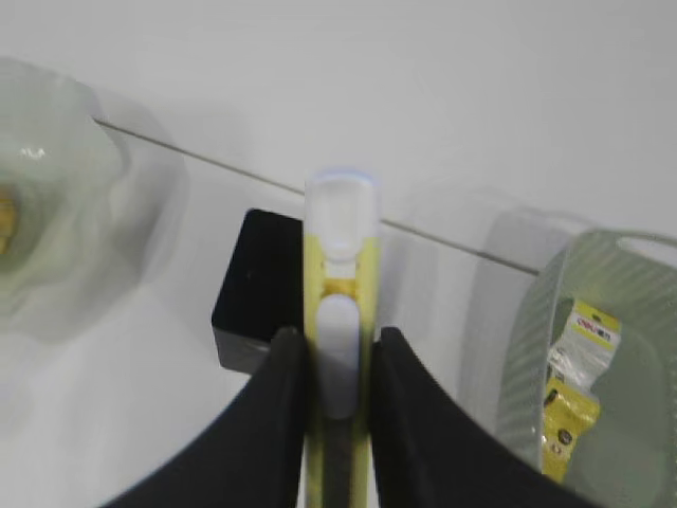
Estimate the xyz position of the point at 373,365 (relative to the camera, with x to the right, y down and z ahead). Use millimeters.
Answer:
(7, 27, 105)

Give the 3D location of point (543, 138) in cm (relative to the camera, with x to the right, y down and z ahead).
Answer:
(18.8, -8.9, 48.4)

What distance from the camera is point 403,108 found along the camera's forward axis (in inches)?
18.76

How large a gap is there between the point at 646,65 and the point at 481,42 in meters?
0.178

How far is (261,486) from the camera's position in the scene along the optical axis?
0.063 meters

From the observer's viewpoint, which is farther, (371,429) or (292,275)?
(292,275)

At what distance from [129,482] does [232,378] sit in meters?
0.085

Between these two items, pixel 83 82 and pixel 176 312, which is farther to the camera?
pixel 83 82

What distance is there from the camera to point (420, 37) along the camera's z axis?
51.4 cm

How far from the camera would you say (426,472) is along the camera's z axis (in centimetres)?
6.6

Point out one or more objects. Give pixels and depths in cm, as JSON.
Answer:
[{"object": "knife", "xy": [341, 254], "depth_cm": 10.5}, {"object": "holder", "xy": [259, 286], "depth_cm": 28.5}]

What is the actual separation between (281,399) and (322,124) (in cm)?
39.2

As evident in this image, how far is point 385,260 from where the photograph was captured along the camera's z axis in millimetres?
413

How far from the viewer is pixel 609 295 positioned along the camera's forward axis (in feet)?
1.316

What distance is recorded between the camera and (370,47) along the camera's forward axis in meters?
0.501

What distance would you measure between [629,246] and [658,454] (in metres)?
0.152

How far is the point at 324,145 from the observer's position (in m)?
0.449

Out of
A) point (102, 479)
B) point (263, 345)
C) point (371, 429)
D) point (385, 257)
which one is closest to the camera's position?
point (371, 429)
